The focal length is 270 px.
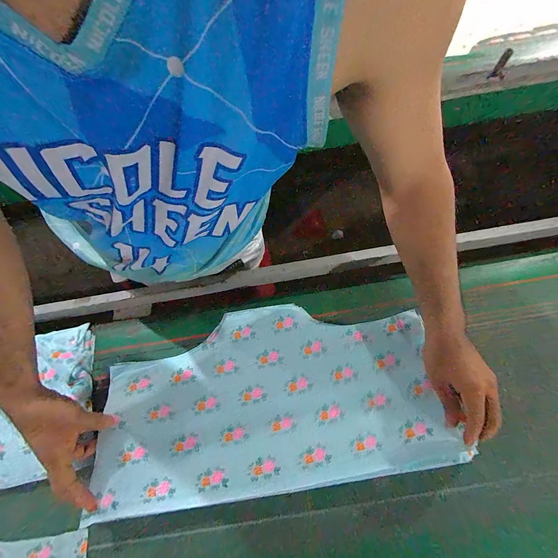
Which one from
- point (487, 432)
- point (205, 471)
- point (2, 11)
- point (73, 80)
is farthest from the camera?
point (205, 471)

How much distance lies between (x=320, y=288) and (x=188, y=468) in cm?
37.0

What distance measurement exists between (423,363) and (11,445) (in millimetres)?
672

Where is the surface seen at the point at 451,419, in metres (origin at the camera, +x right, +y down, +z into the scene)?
(0.246, 0.201, 0.384)

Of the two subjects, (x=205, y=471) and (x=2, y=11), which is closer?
(x=2, y=11)

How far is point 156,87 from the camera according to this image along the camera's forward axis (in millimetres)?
170

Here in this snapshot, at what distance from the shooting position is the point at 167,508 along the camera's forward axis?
1.248ft

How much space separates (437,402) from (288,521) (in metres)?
0.30

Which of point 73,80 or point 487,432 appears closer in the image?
point 73,80

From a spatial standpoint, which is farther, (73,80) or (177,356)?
(177,356)

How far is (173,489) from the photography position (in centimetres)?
39.2

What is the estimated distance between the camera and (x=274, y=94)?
19.0 centimetres

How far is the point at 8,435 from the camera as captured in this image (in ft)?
1.44

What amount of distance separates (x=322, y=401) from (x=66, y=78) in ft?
1.50

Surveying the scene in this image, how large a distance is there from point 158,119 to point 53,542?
23.50 inches

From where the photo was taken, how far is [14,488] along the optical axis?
421 millimetres

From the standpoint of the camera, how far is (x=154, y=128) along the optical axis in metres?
0.19

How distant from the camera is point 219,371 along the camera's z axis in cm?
45.1

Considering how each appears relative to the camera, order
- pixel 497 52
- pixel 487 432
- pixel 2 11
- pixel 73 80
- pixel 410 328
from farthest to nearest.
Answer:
pixel 497 52 → pixel 410 328 → pixel 487 432 → pixel 73 80 → pixel 2 11

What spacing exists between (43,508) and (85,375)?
19.7cm

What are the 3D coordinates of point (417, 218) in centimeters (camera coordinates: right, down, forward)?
(19.6, -8.6, 38.1)

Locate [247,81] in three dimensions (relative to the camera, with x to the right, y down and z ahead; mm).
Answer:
(-21, -131, 178)

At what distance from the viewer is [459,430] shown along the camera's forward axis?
0.38 meters
